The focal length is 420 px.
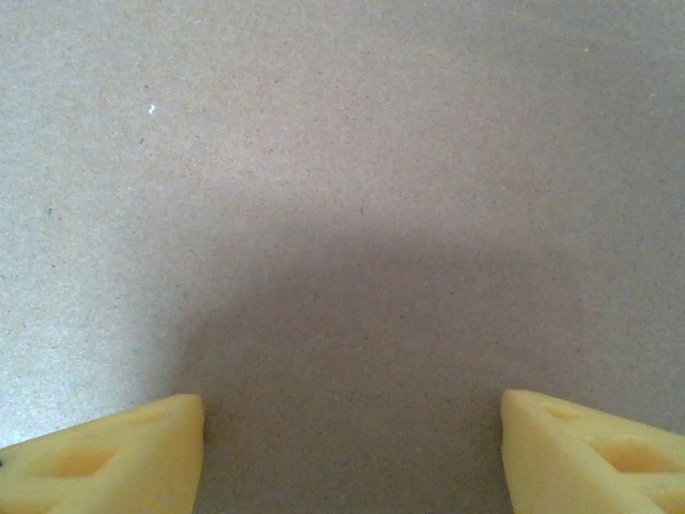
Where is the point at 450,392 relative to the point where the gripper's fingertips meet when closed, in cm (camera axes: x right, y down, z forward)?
(2.2, -0.5, 0.2)

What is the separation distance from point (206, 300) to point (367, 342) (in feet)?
0.129

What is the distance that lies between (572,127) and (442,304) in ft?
0.176

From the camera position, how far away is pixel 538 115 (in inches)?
4.05

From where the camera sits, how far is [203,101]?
0.107 metres

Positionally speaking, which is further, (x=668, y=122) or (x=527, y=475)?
(x=668, y=122)

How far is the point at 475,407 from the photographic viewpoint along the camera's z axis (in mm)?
94

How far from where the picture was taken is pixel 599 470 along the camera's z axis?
2.36 inches

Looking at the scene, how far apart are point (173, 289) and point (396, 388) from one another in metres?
0.057

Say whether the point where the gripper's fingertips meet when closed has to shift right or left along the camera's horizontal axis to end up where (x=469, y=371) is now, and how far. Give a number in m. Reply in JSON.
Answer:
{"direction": "right", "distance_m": 0.027}

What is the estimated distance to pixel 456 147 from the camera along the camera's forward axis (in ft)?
0.336

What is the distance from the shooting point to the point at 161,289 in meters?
0.101

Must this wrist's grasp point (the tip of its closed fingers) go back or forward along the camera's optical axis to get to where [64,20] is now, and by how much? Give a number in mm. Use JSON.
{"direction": "forward", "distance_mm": 18}

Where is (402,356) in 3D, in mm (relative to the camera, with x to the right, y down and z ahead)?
(14, 22, 97)

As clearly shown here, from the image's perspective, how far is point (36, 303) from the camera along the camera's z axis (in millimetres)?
102

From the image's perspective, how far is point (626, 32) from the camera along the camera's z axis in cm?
10.5

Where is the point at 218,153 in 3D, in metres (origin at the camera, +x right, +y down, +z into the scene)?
(-0.031, -0.027, 0.105)

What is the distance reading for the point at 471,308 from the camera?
9.7 cm

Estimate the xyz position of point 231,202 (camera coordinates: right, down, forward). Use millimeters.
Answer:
(-27, -14, 103)

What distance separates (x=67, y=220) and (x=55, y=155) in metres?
0.017

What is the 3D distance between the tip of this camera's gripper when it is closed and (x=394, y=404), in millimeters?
10

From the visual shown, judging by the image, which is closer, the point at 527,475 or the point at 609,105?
the point at 527,475

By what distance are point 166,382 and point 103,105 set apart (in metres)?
0.072

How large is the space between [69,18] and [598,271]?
149 mm
